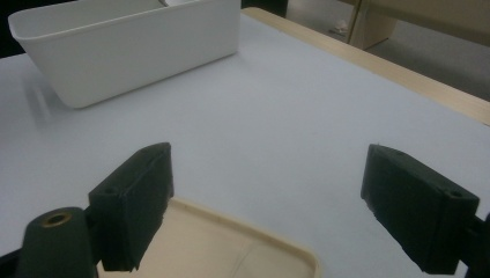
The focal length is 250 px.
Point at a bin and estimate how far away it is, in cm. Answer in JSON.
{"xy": [133, 52], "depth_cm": 30.6}
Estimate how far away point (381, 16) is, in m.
1.873
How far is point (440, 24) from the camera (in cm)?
135.5
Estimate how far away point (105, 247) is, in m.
0.066
